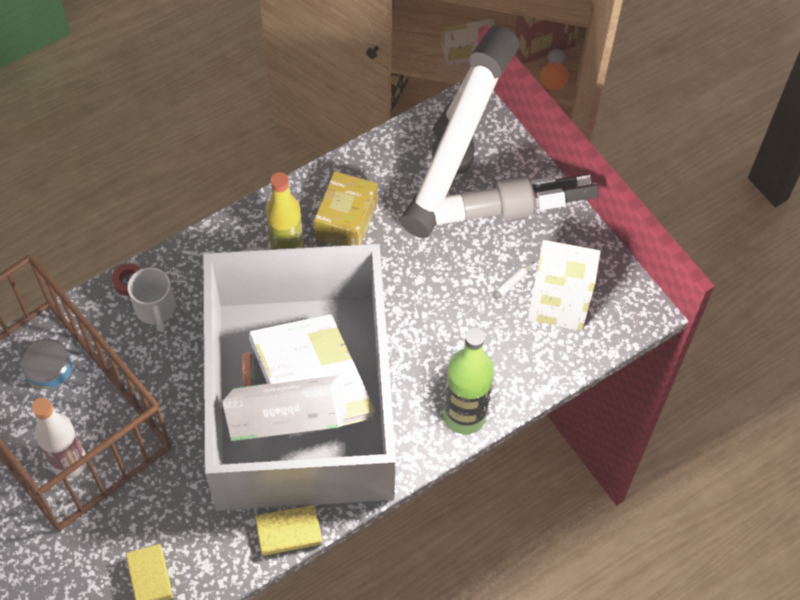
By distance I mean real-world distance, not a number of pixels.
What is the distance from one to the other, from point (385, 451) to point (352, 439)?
135 mm

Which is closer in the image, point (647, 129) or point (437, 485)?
point (437, 485)

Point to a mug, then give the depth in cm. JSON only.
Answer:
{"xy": [152, 296], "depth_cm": 261.0}

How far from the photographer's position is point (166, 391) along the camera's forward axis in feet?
8.287

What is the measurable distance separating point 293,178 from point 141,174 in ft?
3.984

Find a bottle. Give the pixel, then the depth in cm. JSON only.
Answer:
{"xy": [468, 386], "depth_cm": 232.7}

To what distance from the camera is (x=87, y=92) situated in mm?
3972

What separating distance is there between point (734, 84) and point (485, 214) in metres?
1.698

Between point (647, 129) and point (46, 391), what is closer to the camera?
point (46, 391)

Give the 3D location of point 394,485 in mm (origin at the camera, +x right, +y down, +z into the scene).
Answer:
(-9, 305, 2378)

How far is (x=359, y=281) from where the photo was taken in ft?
8.398

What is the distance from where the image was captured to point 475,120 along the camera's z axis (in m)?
2.473

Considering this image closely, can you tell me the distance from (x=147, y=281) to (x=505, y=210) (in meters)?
0.652

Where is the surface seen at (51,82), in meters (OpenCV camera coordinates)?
(-0.961, -0.600, 3.986)

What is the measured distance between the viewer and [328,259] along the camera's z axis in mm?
2484

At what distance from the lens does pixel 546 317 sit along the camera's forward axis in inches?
101.47

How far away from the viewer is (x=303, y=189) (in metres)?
2.728

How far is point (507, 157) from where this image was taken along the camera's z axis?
2.768m
